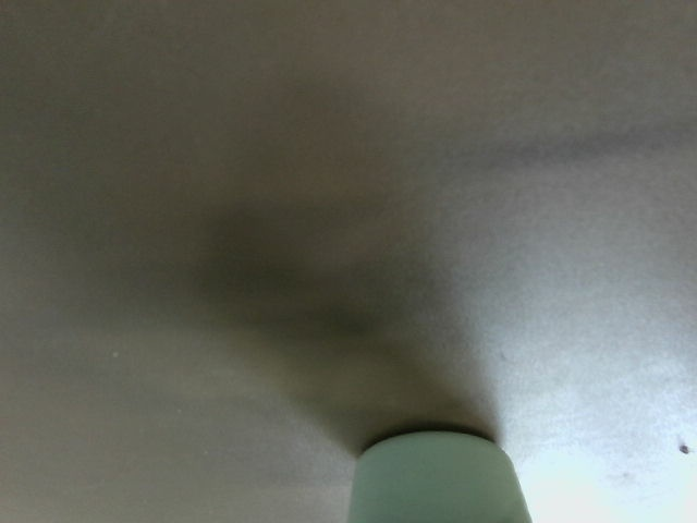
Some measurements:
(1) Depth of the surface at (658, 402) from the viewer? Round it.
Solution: Roughly 6 inches from the viewpoint.
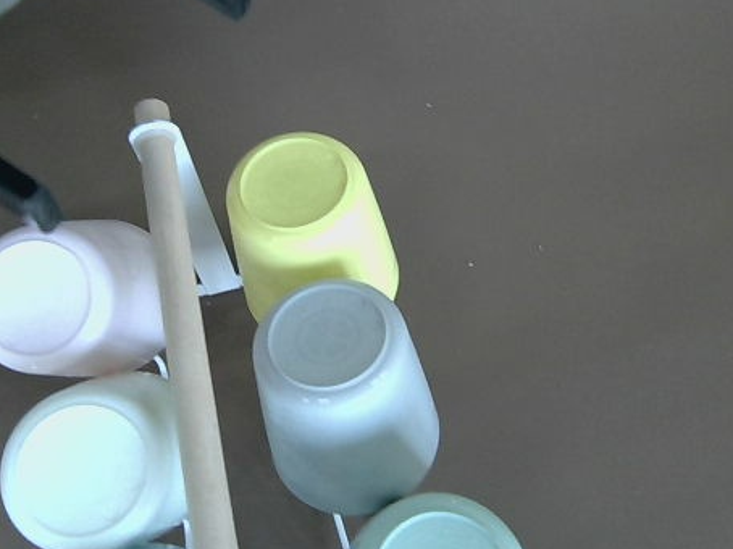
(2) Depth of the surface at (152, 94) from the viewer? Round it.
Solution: Roughly 20 inches from the viewpoint.
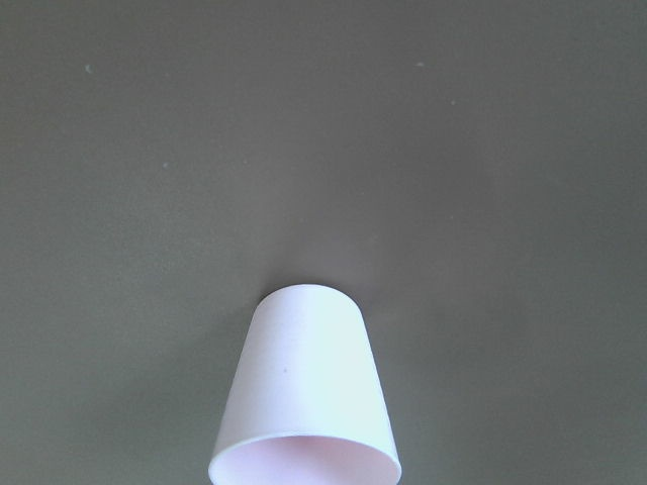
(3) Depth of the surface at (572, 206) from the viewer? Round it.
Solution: Roughly 8 inches from the viewpoint.
